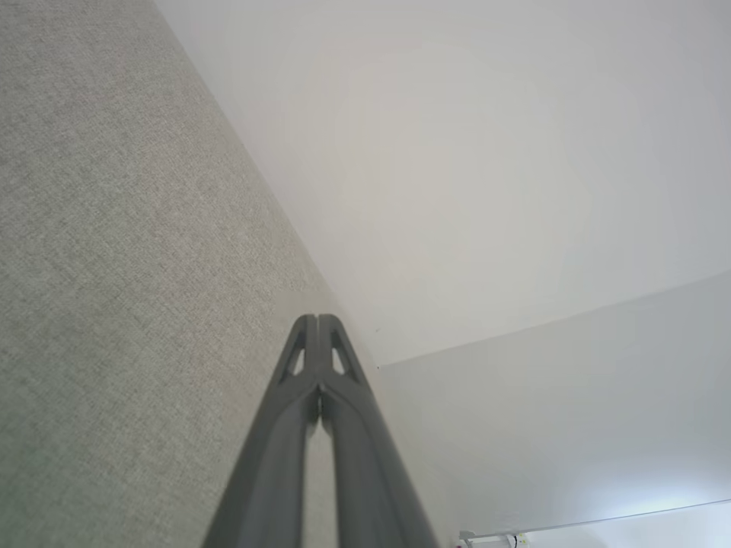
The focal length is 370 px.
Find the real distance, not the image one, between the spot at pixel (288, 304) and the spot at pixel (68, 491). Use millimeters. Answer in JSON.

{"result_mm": 201}

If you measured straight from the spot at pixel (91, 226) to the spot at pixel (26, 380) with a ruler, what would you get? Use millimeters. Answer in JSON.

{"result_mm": 75}

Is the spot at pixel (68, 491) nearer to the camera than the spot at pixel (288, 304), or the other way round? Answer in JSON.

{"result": "spot at pixel (68, 491)"}

